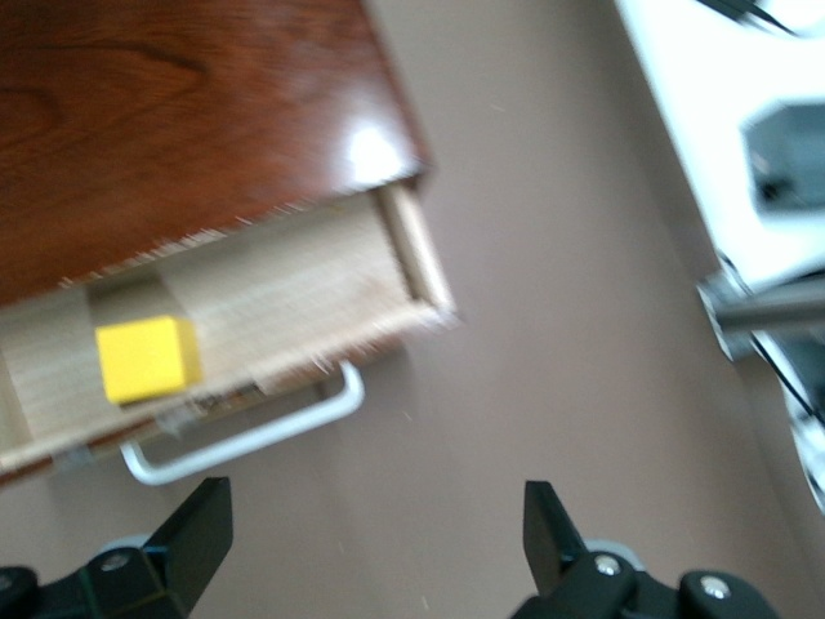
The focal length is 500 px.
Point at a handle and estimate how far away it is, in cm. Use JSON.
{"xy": [259, 432], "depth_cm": 49.8}
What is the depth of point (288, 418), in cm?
50.3
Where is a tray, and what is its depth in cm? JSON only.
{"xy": [311, 290], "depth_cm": 39.8}
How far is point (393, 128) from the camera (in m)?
0.330
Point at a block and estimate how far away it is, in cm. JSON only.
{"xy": [148, 360], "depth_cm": 32.4}
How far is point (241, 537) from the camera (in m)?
0.490
